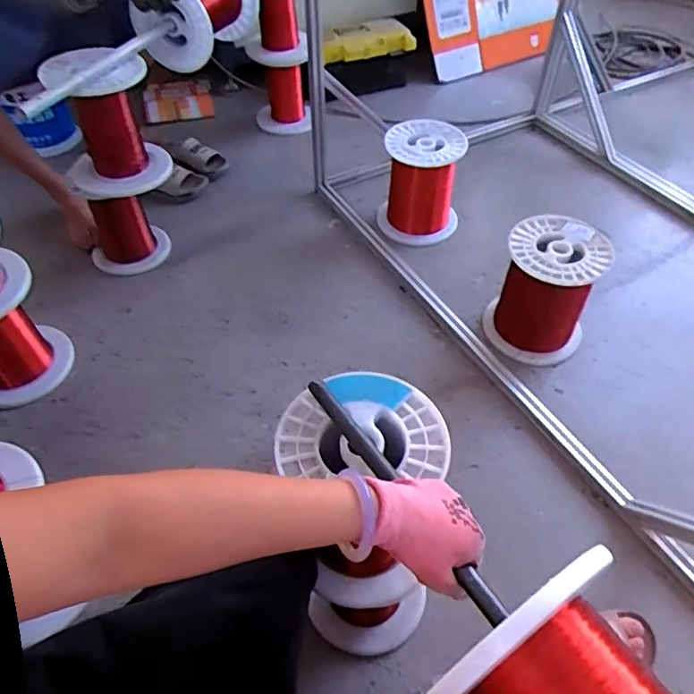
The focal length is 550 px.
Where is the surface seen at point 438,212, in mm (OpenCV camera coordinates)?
(230, -337, 1373)

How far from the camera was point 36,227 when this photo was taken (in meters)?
1.494

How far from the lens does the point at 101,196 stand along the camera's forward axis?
120.5 centimetres

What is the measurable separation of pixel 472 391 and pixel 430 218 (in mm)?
502

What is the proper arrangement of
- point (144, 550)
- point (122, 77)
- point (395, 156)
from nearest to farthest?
point (144, 550) → point (122, 77) → point (395, 156)

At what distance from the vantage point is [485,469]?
99.0 centimetres

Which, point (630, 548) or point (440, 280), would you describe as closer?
point (630, 548)

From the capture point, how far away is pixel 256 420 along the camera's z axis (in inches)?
42.49

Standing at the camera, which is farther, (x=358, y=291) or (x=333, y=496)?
(x=358, y=291)

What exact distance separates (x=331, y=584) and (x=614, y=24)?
252.5 cm

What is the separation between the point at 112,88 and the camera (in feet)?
3.654

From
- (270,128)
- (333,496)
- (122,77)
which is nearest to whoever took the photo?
(333,496)

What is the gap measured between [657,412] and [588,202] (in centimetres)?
66.3

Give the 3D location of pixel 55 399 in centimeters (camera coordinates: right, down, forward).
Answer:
(-59.3, 10.6, 111.2)

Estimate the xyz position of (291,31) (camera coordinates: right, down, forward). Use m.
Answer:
(-0.160, -0.919, 1.596)

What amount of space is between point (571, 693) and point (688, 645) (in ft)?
2.092

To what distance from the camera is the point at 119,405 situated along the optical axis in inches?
44.20

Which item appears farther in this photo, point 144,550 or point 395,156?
point 395,156

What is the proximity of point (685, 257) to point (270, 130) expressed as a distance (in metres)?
1.287

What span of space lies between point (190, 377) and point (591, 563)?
2.951 ft

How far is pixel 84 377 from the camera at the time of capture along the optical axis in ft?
3.774

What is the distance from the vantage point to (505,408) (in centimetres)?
107.9

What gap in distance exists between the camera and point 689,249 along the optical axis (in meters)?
1.400
